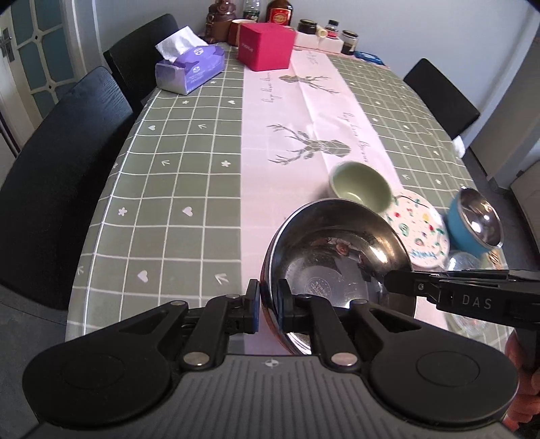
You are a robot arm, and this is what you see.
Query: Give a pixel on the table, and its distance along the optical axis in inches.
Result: (176, 162), 15 in
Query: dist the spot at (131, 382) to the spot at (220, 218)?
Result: 12 in
